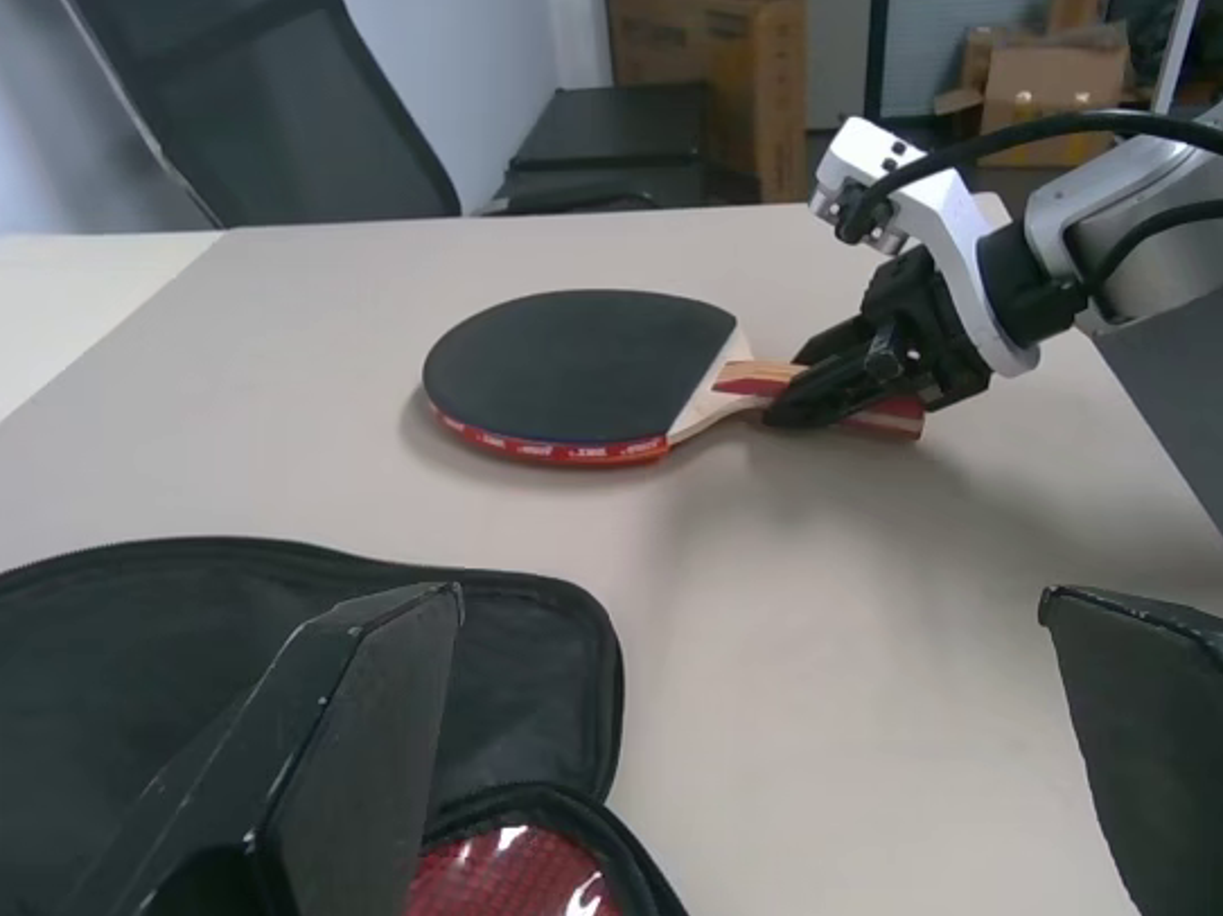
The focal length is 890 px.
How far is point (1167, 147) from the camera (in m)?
0.302
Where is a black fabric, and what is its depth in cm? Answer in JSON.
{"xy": [558, 364], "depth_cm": 49.5}
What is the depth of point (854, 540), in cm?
36.3
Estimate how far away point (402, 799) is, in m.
0.081
